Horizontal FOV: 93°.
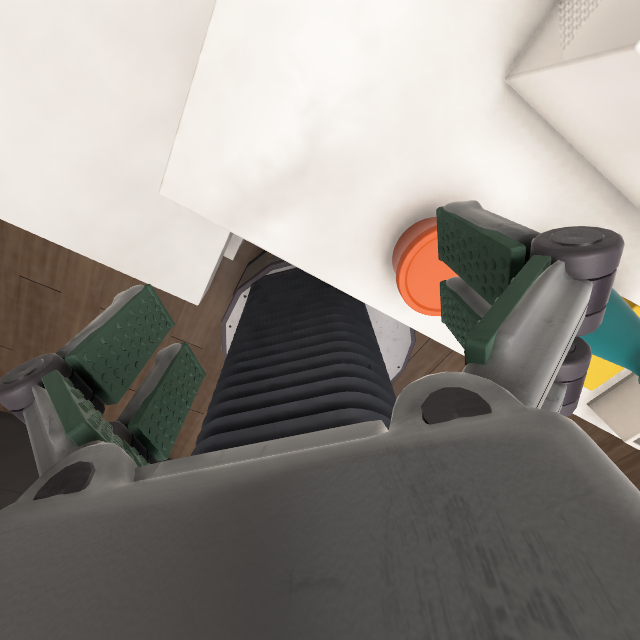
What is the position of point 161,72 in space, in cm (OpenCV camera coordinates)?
(-16.0, -25.0, 30.7)

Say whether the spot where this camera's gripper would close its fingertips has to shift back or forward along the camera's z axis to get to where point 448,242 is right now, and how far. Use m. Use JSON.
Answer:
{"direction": "back", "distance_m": 0.022}

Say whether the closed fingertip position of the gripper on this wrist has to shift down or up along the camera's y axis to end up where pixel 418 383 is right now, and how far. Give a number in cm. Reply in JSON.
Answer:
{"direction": "down", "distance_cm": 1.7}

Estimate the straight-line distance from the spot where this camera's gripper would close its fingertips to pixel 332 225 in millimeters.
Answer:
147

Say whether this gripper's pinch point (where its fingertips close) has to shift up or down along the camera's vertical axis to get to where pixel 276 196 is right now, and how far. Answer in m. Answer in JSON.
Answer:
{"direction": "up", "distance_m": 0.091}

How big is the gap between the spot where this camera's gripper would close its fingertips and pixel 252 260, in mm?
875

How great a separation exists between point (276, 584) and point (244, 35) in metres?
0.264

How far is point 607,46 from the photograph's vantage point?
0.136 metres

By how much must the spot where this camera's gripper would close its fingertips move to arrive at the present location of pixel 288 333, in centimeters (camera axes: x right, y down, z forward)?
(-4.9, 3.1, 41.0)

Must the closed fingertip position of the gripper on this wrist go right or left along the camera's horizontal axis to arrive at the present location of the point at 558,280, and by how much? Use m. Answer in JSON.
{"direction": "right", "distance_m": 0.054}

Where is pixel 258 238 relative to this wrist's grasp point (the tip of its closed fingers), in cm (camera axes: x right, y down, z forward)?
(-4.6, -6.2, 13.1)

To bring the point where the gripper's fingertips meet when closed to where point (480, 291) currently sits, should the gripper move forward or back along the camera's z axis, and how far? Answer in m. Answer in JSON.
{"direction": "back", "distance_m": 0.039}

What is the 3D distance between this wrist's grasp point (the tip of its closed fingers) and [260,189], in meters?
0.151

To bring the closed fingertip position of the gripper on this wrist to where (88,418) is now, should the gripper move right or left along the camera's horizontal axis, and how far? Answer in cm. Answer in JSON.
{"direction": "left", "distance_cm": 3.9}

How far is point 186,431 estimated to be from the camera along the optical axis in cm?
150.2

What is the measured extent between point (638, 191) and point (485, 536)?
0.325m

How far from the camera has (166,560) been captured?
0.031 meters

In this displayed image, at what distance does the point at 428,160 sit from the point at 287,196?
0.112m

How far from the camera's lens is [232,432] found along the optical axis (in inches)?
14.98

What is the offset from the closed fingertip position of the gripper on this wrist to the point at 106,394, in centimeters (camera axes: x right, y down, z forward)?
(-5.7, 3.0, -3.8)
